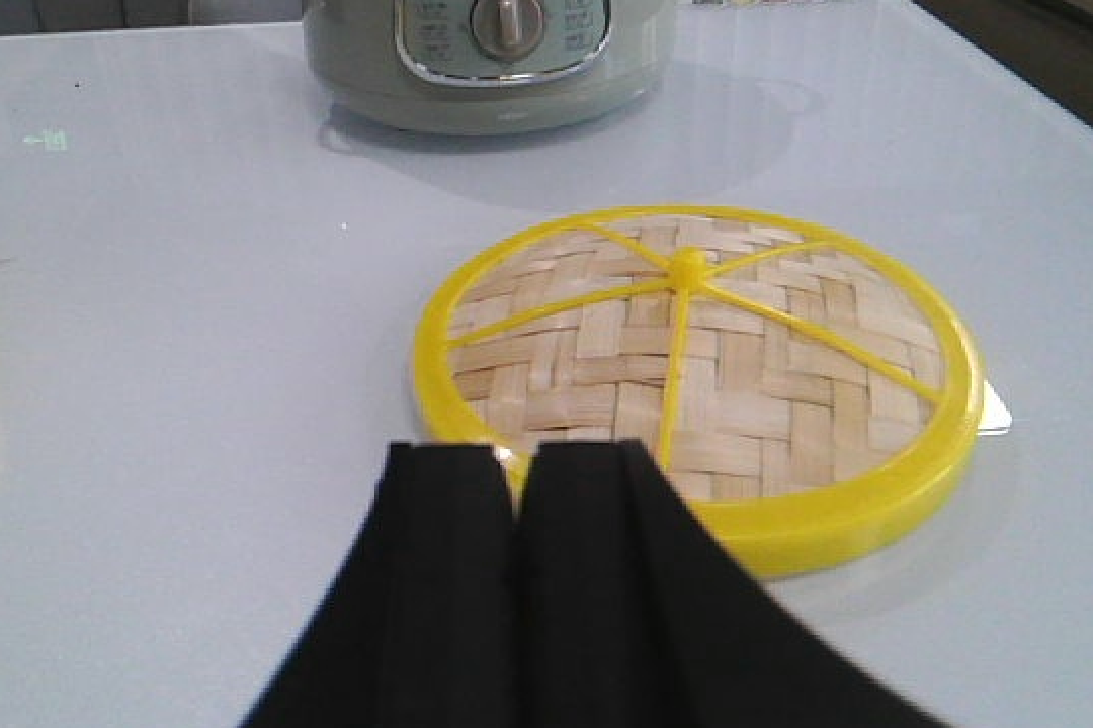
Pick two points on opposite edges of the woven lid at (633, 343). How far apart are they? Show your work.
True span ≈ 21.3 cm
Edges: (452, 278), (962, 461)
Apparent span = √((962 − 452)² + (461 − 278)²) = 542 px
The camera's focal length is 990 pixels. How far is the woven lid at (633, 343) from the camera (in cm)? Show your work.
Depth = focal length × true span / apparent span = 990 × 21.3 / 542 = 38.9 cm
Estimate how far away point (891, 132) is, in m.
0.61
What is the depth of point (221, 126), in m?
0.66
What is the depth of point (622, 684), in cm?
7.8
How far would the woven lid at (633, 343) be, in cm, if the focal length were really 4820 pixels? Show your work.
Depth = focal length × true span / apparent span = 4820 × 21.3 / 542 = 189.4 cm
